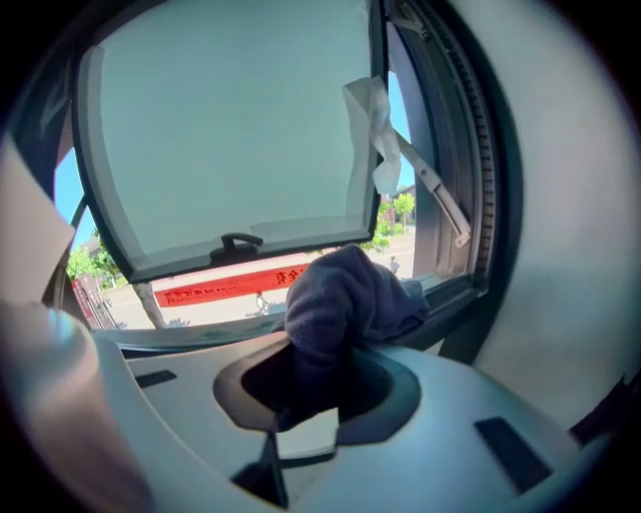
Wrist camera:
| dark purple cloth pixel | <341, 302> |
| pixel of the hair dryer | No hair dryer in this image |
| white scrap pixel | <373, 131> |
